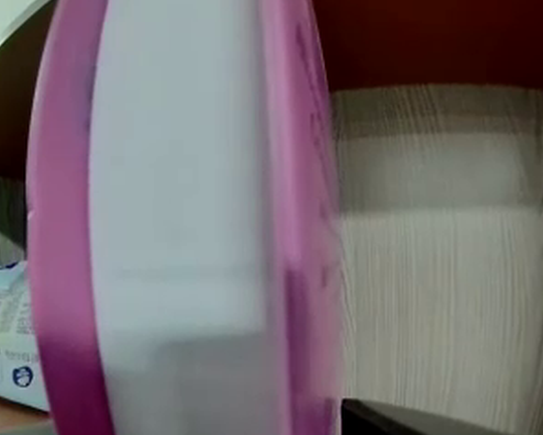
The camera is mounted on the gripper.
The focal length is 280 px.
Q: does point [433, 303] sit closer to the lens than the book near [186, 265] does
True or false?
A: False
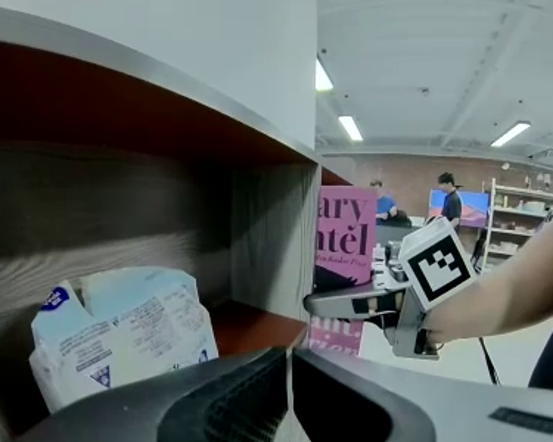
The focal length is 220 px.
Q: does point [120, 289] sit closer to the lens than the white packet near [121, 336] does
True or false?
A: False
